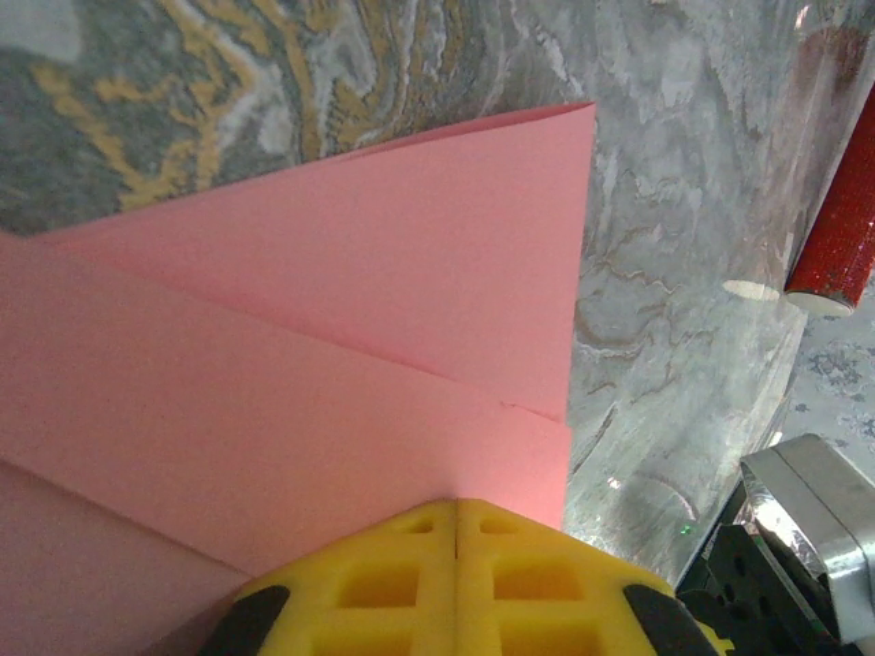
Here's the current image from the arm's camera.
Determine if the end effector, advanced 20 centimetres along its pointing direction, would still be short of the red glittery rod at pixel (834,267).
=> yep
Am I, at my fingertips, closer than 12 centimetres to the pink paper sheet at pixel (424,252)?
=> yep
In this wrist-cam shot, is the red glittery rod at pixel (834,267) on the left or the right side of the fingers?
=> right
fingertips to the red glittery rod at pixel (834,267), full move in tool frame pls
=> right by 23.2 centimetres; down by 3.3 centimetres; forward by 23.9 centimetres
